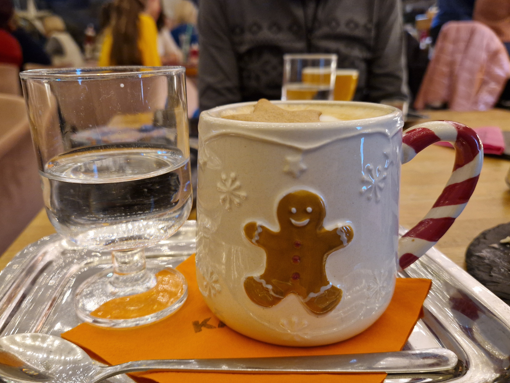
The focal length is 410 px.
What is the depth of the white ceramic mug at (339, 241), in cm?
18.1
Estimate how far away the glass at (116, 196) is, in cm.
18.6
